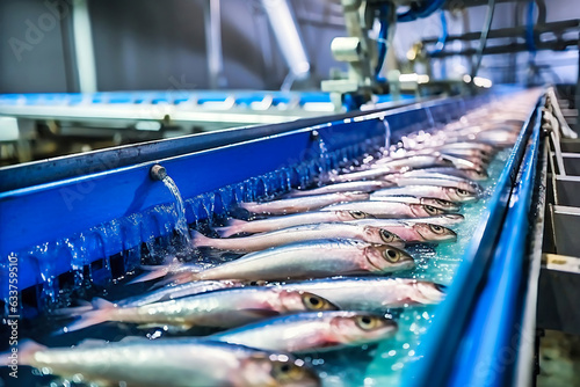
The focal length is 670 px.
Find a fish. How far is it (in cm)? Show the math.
Pixel: (298, 263)
Edge pixels: (136, 279), (407, 254)
Size in pixels = sqrt((407 - 136)^2 + (279 - 254)^2) = 272 px
True size: about 24.1 cm
Depth = focal length * true size / size in pixels = 670 * 24.1 / 272 = 59.4 cm
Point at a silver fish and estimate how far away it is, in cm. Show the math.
Pixel: (207, 308)
Edge pixels: (65, 329), (334, 306)
Size in pixels = sqrt((334 - 65)^2 + (329 - 306)^2) = 270 px
True size: about 21.0 cm
Depth = focal length * true size / size in pixels = 670 * 21.0 / 270 = 52.1 cm
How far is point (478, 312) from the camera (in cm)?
40.6
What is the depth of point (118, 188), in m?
0.64
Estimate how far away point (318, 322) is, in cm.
48.0
